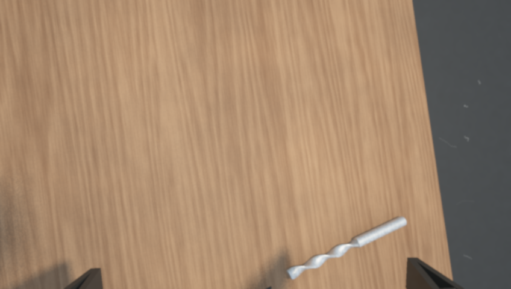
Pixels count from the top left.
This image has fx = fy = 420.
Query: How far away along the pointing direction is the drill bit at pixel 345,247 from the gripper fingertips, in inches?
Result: Approximately 3.3 inches.
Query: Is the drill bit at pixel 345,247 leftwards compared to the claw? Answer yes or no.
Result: No.
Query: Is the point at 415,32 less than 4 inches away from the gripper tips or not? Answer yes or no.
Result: No.
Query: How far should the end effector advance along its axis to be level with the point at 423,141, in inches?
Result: Approximately 4.9 inches.
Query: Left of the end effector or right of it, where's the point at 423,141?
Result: Right.
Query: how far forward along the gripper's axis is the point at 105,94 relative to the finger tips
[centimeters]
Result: Approximately 6.8 centimeters.
